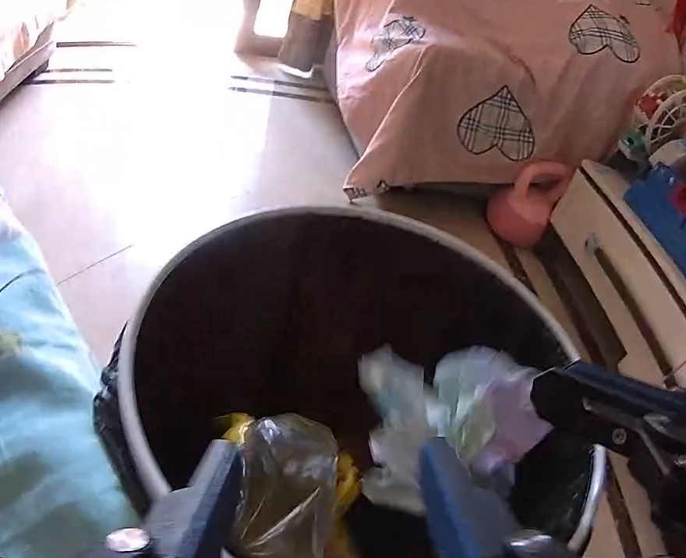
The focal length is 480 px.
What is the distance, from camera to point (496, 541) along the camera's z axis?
0.240ft

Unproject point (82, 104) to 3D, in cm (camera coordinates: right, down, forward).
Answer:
(-86.4, -61.1, 137.8)

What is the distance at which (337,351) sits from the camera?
0.295 meters

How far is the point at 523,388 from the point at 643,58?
1220 mm

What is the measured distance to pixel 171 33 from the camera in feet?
6.831

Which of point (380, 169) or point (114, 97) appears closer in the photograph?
point (380, 169)

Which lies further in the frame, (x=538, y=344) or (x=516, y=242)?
(x=516, y=242)

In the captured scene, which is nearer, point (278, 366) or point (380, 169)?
point (278, 366)

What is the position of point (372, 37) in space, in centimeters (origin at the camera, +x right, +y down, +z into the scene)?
(8.4, -66.8, 120.9)

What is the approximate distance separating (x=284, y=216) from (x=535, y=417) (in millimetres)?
148

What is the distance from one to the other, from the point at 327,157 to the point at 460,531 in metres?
1.405

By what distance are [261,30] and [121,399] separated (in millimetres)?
2171

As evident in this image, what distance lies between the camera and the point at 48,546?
11.7 centimetres

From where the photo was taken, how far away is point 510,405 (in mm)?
168

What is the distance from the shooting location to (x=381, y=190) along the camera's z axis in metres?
1.186

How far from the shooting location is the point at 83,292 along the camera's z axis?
2.728ft

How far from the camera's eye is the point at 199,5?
253.2 cm
